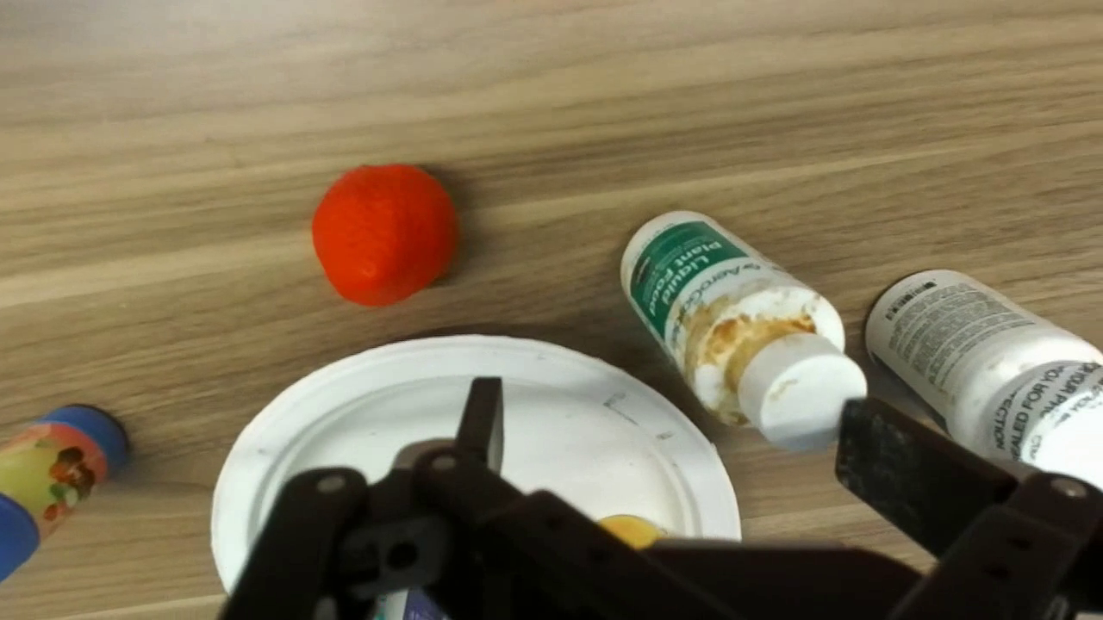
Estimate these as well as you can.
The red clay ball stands 50 millimeters high.
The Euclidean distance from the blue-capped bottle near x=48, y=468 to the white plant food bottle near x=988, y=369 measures 310 millimeters.
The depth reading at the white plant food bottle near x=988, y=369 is 186 millimeters.
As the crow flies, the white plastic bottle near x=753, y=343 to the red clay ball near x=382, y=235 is 106 millimeters.
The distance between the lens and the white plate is 260 millimeters.
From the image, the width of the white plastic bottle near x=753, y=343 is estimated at 40 millimeters.
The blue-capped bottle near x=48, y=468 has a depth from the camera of 222 millimeters.
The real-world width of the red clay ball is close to 44 millimeters.
